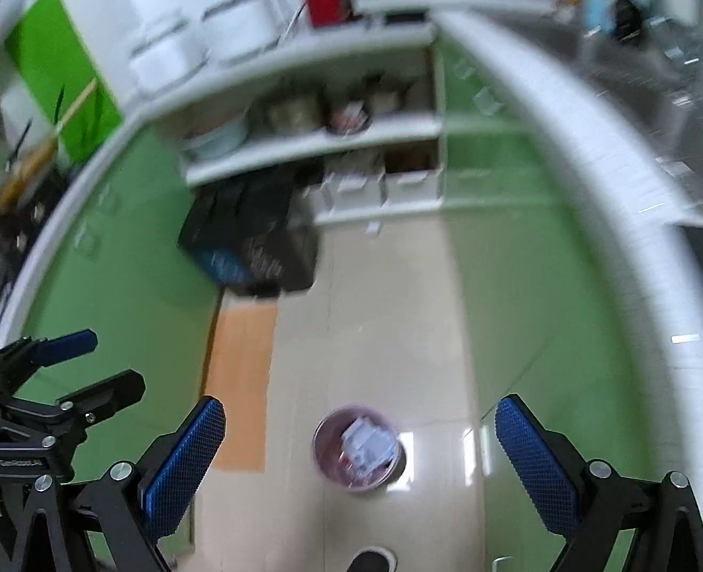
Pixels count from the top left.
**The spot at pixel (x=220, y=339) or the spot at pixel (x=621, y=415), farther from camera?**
The spot at pixel (x=220, y=339), it's more distant.

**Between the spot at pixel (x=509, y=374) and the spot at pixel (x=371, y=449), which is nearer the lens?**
The closer one is the spot at pixel (x=509, y=374).

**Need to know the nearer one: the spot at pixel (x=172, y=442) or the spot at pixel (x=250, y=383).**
The spot at pixel (x=172, y=442) is closer.

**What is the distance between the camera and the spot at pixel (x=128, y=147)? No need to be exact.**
That's 76 centimetres.

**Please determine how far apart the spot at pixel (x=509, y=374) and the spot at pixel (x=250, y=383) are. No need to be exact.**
Roughly 85 centimetres in a straight line.

